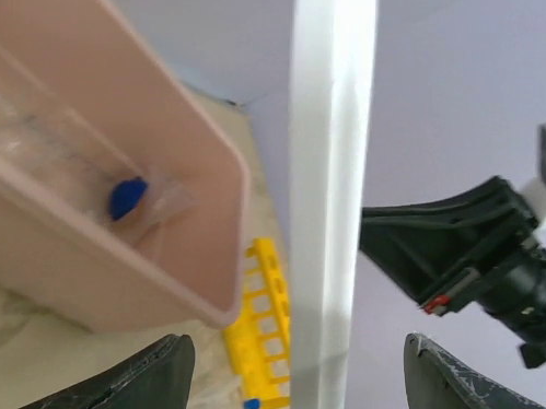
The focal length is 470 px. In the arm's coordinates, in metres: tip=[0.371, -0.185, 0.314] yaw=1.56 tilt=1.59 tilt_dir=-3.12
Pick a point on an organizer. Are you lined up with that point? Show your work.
Organizer: at (22, 107)
Spot straight below the gripper: (296, 344)
Gap right in the image ≈ -0.054 m
Gap up in the image ≈ 0.316 m
Image right, in the arm's axes = (cos(yaw), sin(yaw)) = (cos(1.56), sin(1.56)) = (0.011, 1.000)
Image up, in the arm's axes = (-sin(yaw), cos(yaw)) = (-1.000, 0.011)
Move = gap right * image right + gap up * image up = -0.054 * (0.011, 1.000) + 0.316 * (-1.000, 0.011) = (-0.317, -0.051) m
New position = tip + move = (0.371, -0.185) + (-0.317, -0.051) = (0.054, -0.236) m
Length of the move = sqrt((-0.317)^2 + (-0.051)^2) = 0.321 m
Lined up (within 0.02 m)? 0.321 >= 0.02, so no
